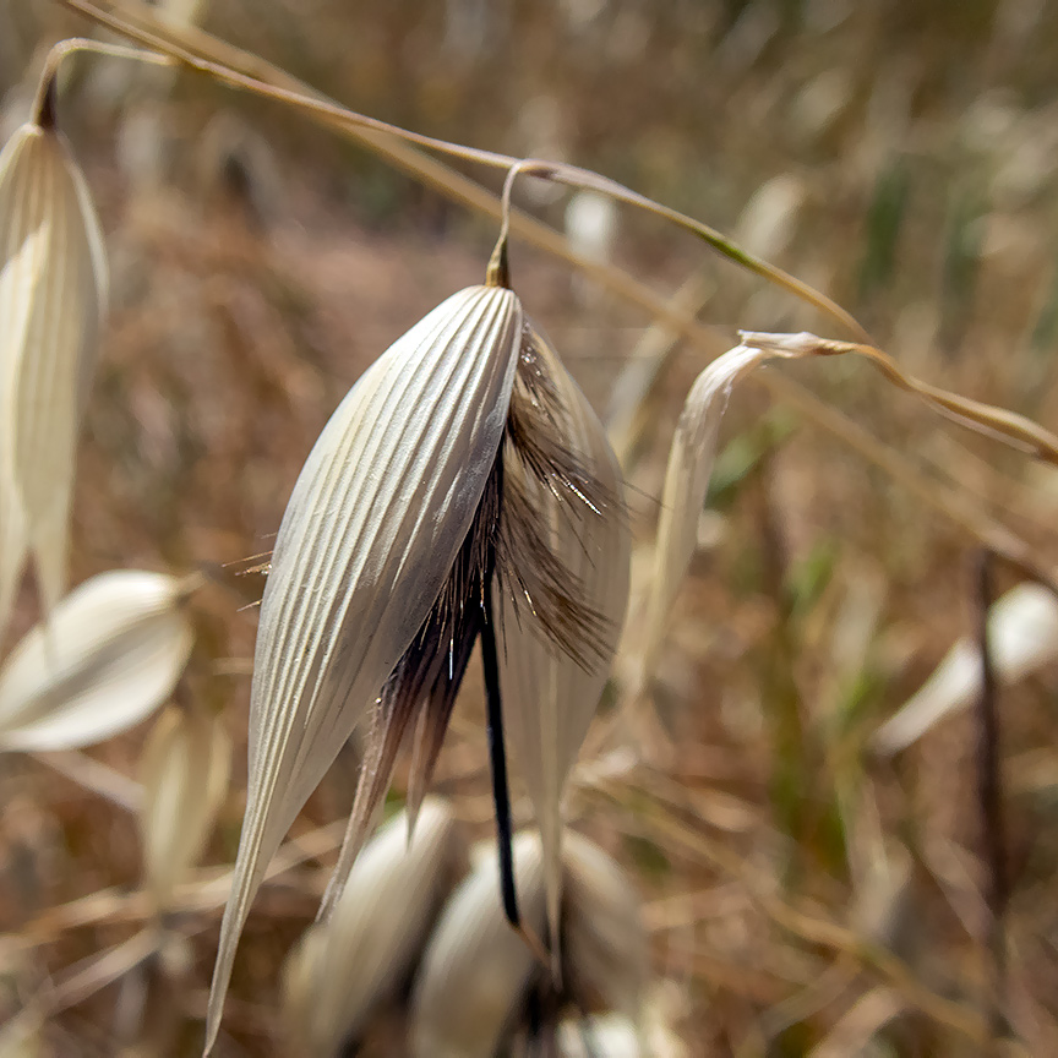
what depth is the cream colored seed pod near x=539, y=658 at -> Approximately 3.5 centimetres
Need depth of the slender stem near x=992, y=796 from the camera. -> Approximately 5.4 centimetres
So how far is the cream colored seed pod near x=539, y=658 from the slender stem near x=992, y=796? -> Approximately 3.2 centimetres
